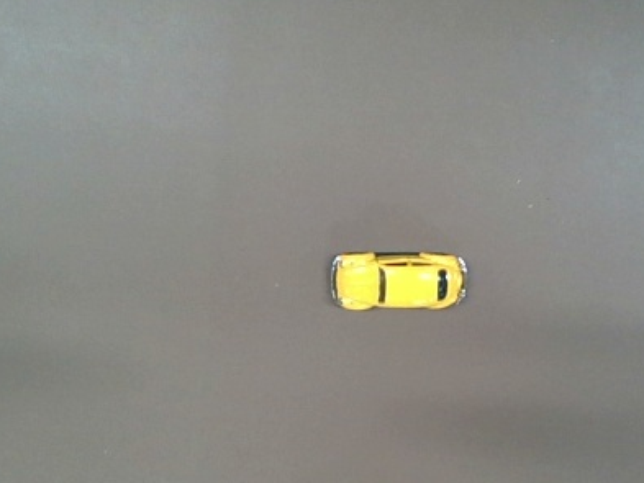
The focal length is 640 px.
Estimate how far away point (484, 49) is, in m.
0.51
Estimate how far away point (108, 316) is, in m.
0.55
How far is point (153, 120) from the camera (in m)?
0.52
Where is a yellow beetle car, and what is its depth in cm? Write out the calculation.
Location: (420, 280)
Opposite edges: (331, 281), (466, 281)
Apparent size = 466 - 331 = 135 px
Actual size ≈ 11.2 cm
Depth = focal length × actual size / apparent size = 640 × 11.2 / 135 = 53.1 cm
